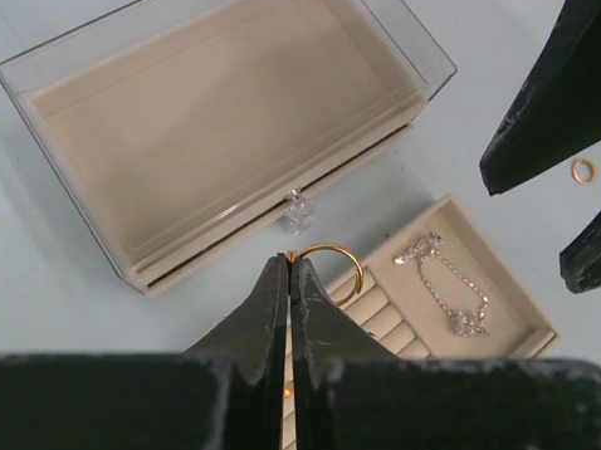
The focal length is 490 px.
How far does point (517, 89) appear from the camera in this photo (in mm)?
433

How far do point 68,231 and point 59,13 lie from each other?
0.177 m

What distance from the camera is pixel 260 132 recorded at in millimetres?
335

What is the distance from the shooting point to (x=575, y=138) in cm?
14.3

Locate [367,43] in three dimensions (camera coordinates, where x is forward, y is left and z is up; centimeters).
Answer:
(35.4, -4.9, 13.2)

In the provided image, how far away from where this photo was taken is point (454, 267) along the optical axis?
1.244 feet

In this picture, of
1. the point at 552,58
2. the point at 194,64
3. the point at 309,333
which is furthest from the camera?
the point at 194,64

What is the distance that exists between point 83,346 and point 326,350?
29.1cm

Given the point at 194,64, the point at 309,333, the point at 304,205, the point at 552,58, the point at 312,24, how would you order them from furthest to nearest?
the point at 312,24
the point at 194,64
the point at 304,205
the point at 552,58
the point at 309,333

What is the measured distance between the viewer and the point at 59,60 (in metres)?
0.275

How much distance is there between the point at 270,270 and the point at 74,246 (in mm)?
254

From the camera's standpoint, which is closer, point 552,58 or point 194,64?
point 552,58

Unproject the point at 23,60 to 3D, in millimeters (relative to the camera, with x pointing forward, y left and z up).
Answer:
(260, 150, 89)

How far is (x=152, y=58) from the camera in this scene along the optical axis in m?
0.324

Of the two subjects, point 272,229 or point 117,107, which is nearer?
point 117,107

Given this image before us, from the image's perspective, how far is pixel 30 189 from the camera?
342 millimetres

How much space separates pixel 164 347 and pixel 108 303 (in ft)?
0.158

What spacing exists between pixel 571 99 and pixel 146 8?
24.6cm

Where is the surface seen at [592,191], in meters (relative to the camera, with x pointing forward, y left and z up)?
(0.423, -0.252, 0.029)

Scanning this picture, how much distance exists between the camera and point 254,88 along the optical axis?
0.342 m

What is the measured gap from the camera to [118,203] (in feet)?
1.001

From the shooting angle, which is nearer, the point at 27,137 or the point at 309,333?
the point at 309,333

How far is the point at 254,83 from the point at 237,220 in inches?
4.07
